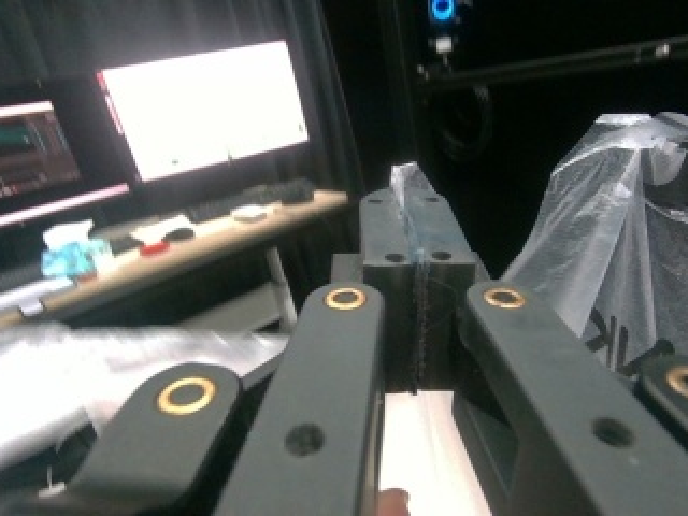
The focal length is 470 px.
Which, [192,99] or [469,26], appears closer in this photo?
[469,26]

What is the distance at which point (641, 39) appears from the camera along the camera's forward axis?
89.7 centimetres

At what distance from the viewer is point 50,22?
1.553 m

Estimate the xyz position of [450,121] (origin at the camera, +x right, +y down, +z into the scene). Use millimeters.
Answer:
(306, -391, 1319)

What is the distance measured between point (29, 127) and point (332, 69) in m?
0.956

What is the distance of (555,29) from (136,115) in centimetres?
115.3

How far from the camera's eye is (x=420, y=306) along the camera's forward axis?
0.087m

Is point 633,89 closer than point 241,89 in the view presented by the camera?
Yes

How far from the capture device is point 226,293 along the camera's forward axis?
71.75 inches

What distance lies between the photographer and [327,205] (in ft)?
4.399

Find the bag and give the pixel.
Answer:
(615,248)

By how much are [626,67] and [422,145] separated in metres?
0.556

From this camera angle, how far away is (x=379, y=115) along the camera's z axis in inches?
59.67

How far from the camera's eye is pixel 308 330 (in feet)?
0.230

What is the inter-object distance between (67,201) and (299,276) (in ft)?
2.968

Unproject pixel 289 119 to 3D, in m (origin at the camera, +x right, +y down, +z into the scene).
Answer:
(-0.183, -0.470, 1.598)

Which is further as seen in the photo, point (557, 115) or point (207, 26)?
point (207, 26)

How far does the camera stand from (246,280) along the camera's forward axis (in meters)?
1.859
